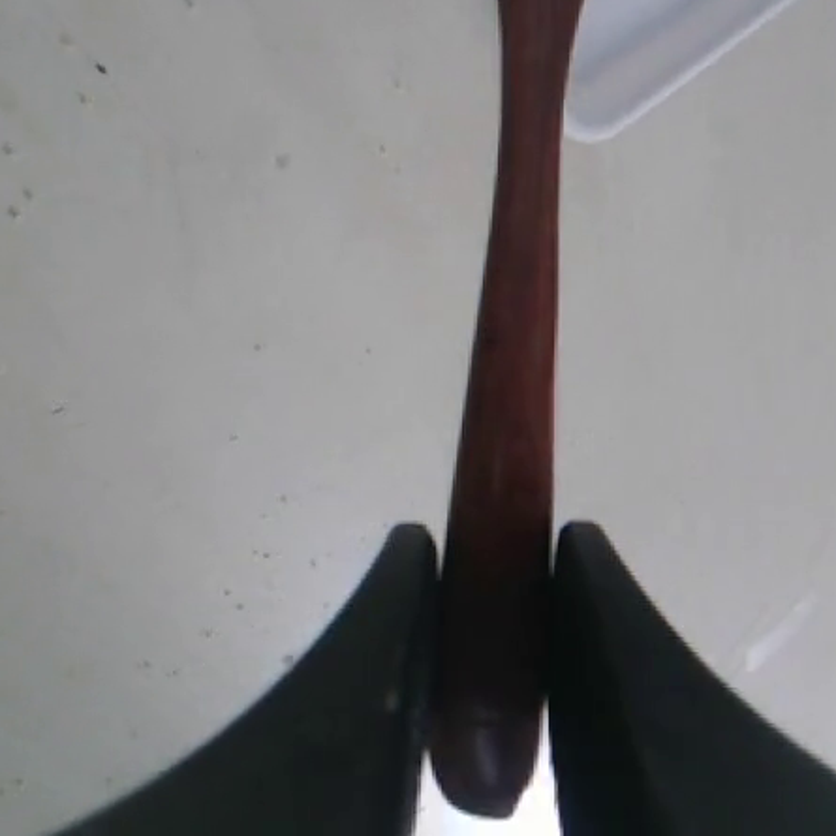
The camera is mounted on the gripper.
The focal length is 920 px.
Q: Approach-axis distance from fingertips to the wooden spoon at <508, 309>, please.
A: 0.5 cm
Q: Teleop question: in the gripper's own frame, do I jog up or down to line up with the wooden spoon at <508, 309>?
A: up
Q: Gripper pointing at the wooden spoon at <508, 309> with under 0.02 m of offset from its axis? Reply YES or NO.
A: NO
